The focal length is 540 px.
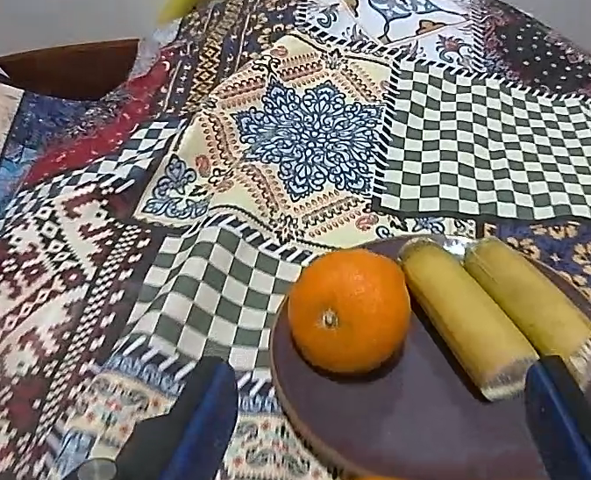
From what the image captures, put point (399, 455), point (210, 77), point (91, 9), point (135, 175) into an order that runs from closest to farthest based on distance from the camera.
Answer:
1. point (399, 455)
2. point (135, 175)
3. point (210, 77)
4. point (91, 9)

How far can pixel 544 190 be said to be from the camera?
0.389 m

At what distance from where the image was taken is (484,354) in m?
0.254

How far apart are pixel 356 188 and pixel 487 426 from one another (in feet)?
0.694

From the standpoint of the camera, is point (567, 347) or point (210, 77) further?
point (210, 77)

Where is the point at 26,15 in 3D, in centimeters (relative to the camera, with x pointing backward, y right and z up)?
(-133.2, -80.6, 63.1)

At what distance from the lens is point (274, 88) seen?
456 mm

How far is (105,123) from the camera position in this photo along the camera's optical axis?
52.7 cm

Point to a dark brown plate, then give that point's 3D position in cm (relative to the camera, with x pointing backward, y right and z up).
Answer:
(427, 426), at (-25.4, 6.4, -9.4)

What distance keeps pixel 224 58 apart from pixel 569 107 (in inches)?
14.16

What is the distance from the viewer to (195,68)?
54.4cm

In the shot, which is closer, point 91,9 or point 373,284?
point 373,284

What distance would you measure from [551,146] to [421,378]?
0.896 feet

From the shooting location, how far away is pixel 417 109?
1.521 ft

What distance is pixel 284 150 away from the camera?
41.5 centimetres

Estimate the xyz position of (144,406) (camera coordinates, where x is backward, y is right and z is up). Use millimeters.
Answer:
(-250, -76, -81)

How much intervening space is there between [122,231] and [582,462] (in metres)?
0.319

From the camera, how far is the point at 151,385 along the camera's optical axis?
260 millimetres
